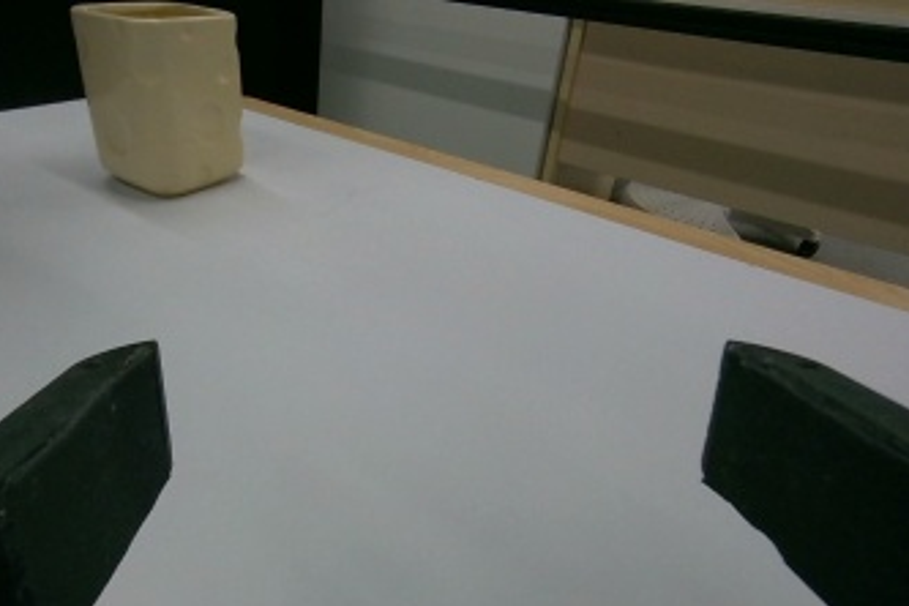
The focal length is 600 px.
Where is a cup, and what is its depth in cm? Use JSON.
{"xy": [156, 47], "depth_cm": 34.6}
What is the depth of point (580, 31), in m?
1.355
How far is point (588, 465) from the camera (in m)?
0.218
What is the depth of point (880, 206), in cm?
115.9
